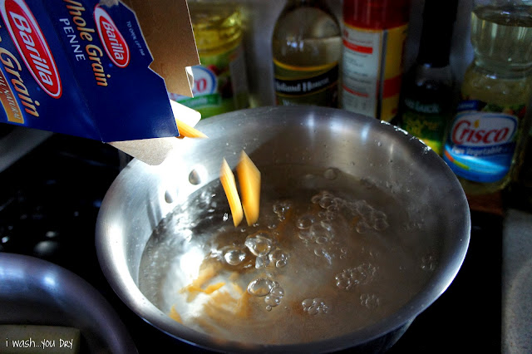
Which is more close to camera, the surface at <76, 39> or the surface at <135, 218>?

The surface at <76, 39>.

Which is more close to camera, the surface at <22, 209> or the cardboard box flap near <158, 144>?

The cardboard box flap near <158, 144>.

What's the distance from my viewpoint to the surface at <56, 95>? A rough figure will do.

47 cm.

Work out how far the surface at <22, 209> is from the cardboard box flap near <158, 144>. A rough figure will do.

18 cm.

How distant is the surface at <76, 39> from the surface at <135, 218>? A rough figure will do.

16 cm.

